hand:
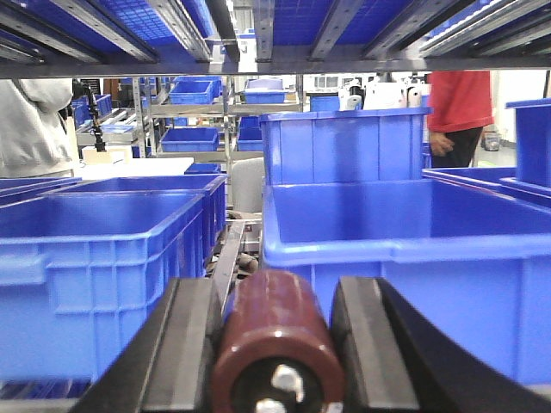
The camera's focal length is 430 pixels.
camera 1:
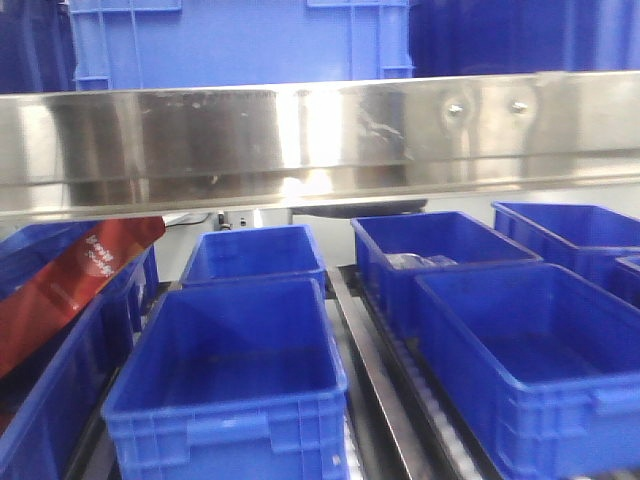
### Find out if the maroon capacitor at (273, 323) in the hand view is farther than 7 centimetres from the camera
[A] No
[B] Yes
[B] Yes

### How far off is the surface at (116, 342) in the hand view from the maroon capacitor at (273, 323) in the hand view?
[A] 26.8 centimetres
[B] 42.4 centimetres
[B] 42.4 centimetres

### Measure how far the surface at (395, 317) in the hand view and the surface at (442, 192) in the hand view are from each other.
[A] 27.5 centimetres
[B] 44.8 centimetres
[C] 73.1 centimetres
[C] 73.1 centimetres

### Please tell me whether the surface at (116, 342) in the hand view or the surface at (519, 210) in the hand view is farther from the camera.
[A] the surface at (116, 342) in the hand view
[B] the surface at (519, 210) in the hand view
[B] the surface at (519, 210) in the hand view

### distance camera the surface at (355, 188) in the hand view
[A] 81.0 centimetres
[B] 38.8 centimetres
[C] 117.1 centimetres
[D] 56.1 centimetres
[A] 81.0 centimetres

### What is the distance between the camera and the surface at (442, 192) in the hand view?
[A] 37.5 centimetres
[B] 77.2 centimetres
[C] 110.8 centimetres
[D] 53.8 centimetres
[B] 77.2 centimetres

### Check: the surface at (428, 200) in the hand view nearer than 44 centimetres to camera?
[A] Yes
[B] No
[B] No

